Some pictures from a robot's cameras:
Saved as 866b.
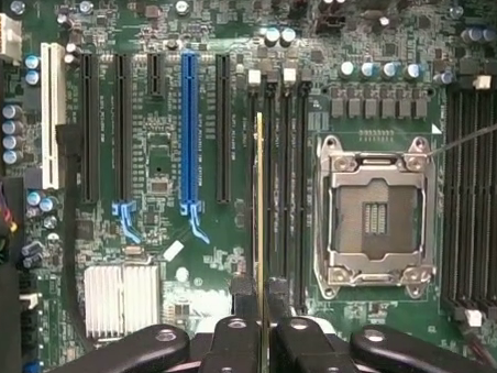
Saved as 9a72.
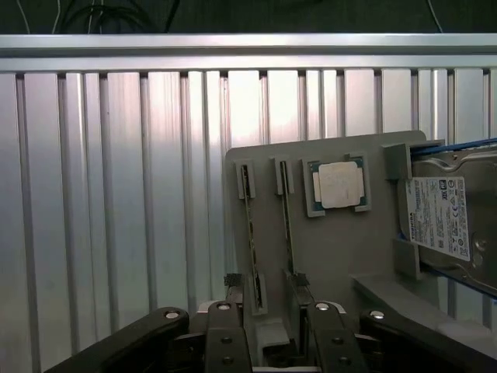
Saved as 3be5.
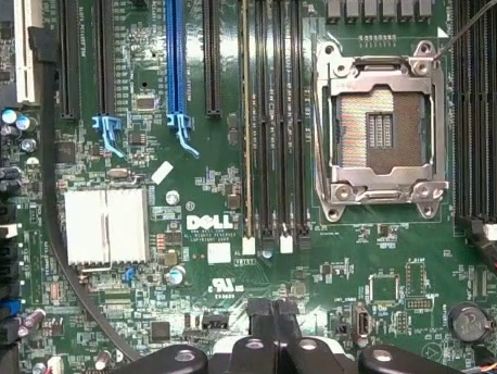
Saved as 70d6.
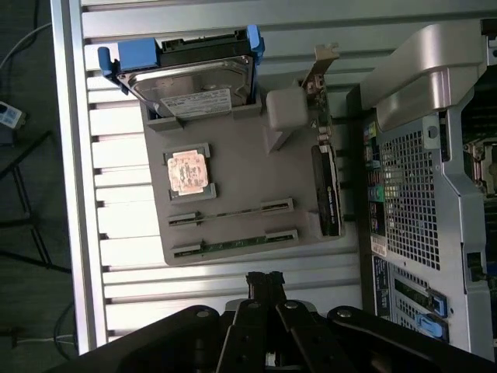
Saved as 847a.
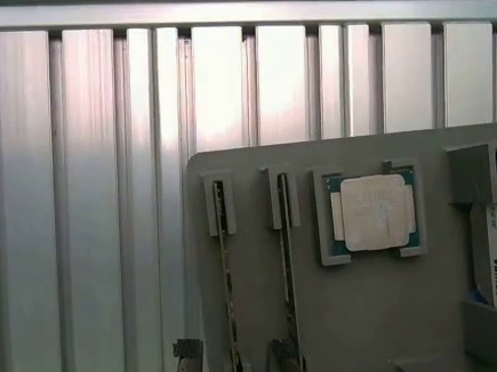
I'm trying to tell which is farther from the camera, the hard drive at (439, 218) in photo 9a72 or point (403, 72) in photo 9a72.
point (403, 72) in photo 9a72
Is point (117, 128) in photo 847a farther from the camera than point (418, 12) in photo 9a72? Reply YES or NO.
NO
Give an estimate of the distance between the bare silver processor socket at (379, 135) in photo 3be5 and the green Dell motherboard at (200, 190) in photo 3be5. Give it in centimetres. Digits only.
10.9
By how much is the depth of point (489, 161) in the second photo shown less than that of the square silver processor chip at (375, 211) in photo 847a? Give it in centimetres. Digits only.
7.6
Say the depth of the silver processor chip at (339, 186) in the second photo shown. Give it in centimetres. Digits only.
29.3
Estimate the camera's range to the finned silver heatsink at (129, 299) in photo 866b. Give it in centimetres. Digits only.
26.7
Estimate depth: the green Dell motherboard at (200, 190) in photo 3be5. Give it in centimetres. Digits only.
24.8
